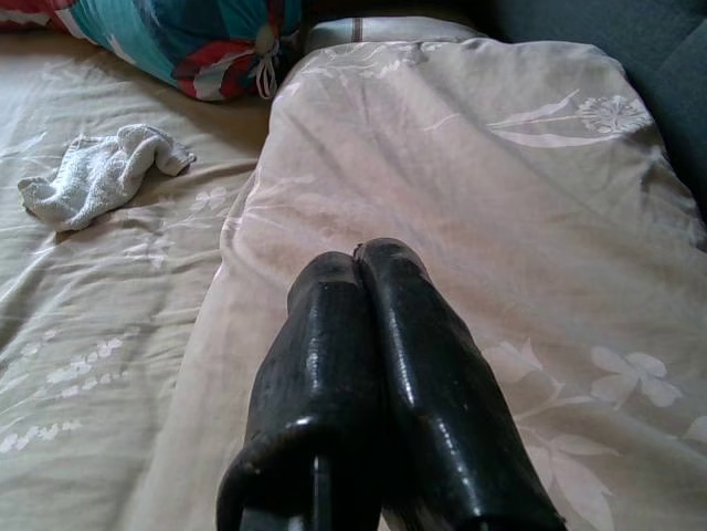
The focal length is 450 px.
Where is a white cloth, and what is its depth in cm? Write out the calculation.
Pixel: (102, 170)
Endpoints: (31, 211), (165, 134)
Apparent size = √((165 - 31)² + (211 - 134)²) = 155 px
Real size ≈ 17.9 cm
Depth = focal length · real size / apparent size = 450 · 17.9 / 155 = 52.0 cm
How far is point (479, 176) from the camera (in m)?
0.343
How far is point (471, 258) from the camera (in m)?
0.294
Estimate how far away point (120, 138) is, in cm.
56.2
